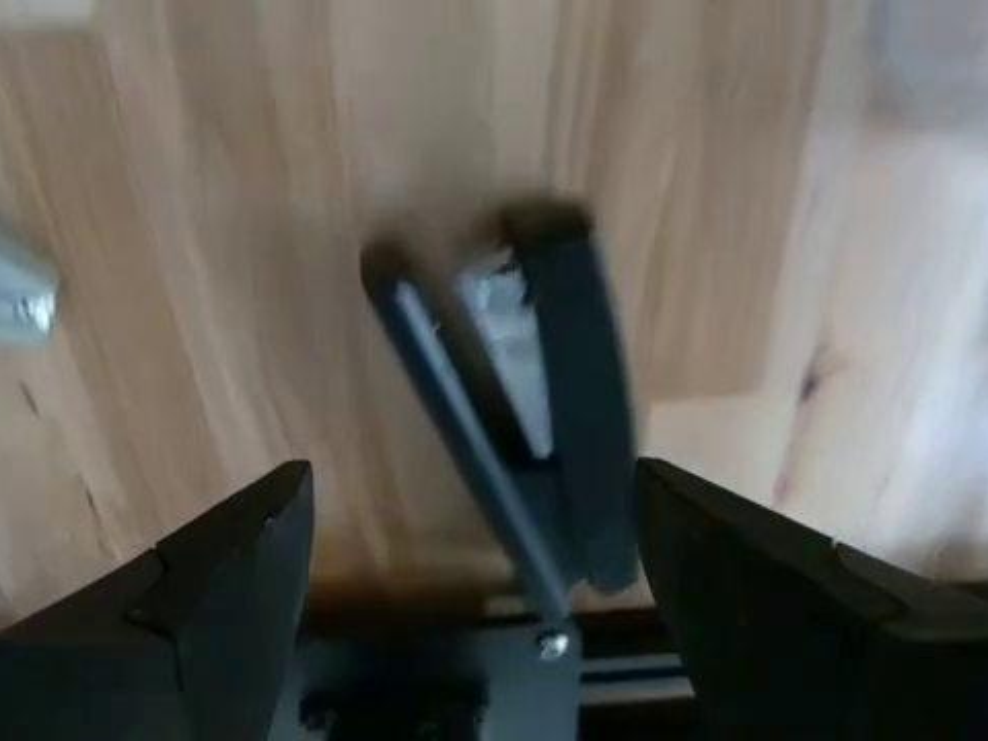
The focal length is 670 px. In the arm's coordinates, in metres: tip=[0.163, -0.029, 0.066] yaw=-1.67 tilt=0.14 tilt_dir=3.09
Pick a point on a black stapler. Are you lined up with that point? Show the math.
Black stapler: at (521, 381)
Spot straight below the gripper: (459, 306)
Offset right in the picture ≈ 0.016 m
Offset up in the picture ≈ -0.016 m
Picture right, in the arm's axes = (cos(yaw), sin(yaw)) = (cos(-1.67), sin(-1.67)) = (-0.099, -0.995)
Picture up, in the arm's axes = (-sin(yaw), cos(yaw)) = (0.995, -0.099)
Move = offset right · picture right + offset up · picture up = 0.016 · (-0.099, -0.995) + (-0.016) · (0.995, -0.099) = (-0.018, -0.014) m
Target = tip + move = (0.163, -0.029) + (-0.018, -0.014) = (0.145, -0.043) m
Length of the move = √((-0.018)² + (-0.014)²) = 0.023 m
Lined up (within 0.02 m)? 0.023 ≥ 0.02, so no
